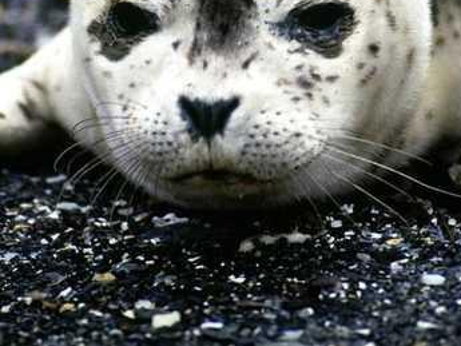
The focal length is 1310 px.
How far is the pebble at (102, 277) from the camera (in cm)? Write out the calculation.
Edges: (92, 280), (115, 276)
Physical size ≈ 6.6 cm
Size in pixels = sqrt((115 - 92)^2 + (280 - 276)^2) = 23 px
Depth = focal length * physical size / size in pixels = 1310 * 6.6 / 23 = 375.9 cm
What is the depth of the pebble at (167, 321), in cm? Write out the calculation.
Edges: (150, 322), (181, 318)
Physical size ≈ 7.9 cm
Size in pixels = sqrt((181 - 150)^2 + (322 - 318)^2) = 31 px
Depth = focal length * physical size / size in pixels = 1310 * 7.9 / 31 = 333.8 cm
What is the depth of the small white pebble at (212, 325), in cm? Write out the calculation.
Edges: (199, 326), (224, 326)
Physical size ≈ 6.3 cm
Size in pixels = 224 - 199 = 25 px
Depth = focal length * physical size / size in pixels = 1310 * 6.3 / 25 = 330.1 cm
